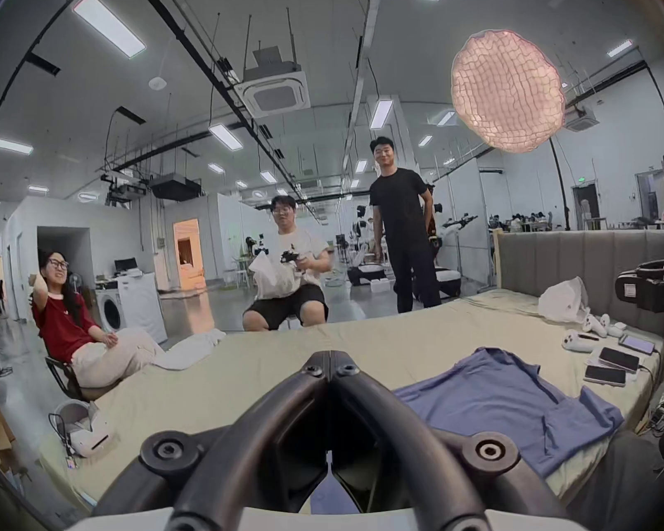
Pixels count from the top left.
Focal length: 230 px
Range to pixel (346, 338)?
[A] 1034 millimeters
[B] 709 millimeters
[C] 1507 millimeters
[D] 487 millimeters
A

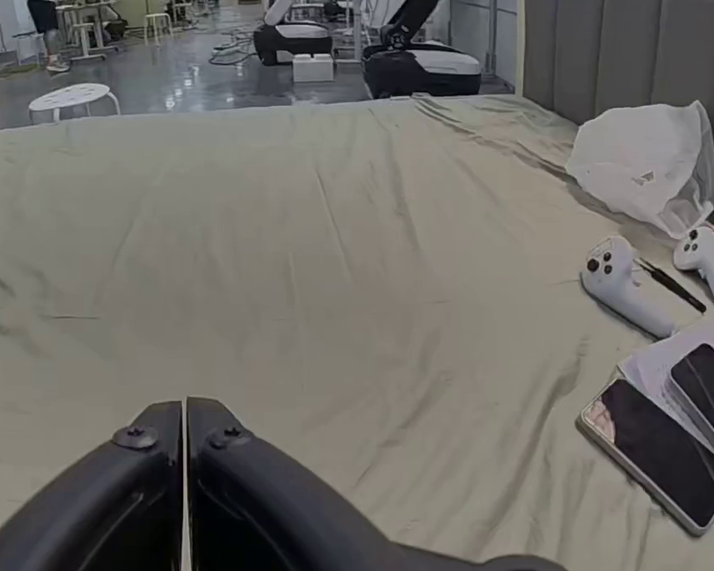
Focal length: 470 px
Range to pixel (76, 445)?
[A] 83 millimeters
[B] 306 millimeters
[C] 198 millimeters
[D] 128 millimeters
B

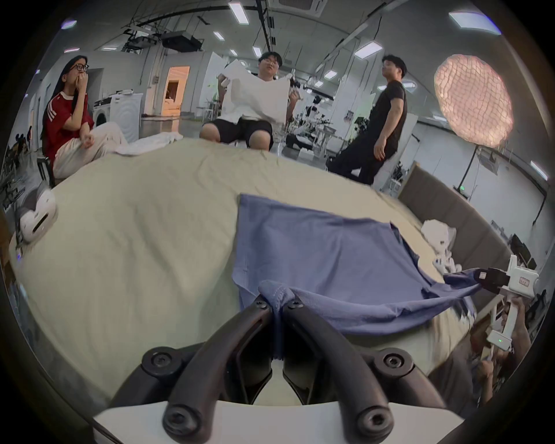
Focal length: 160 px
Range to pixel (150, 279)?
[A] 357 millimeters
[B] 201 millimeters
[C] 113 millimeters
B

